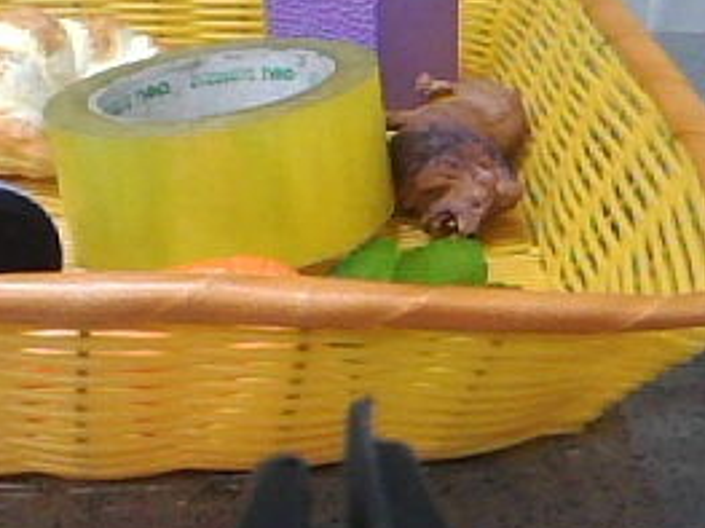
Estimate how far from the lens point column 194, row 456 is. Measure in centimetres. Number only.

30.4

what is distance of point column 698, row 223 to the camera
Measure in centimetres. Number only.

32.7

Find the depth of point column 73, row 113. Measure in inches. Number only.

16.4

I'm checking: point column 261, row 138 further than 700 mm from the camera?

No

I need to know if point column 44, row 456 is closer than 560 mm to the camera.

Yes

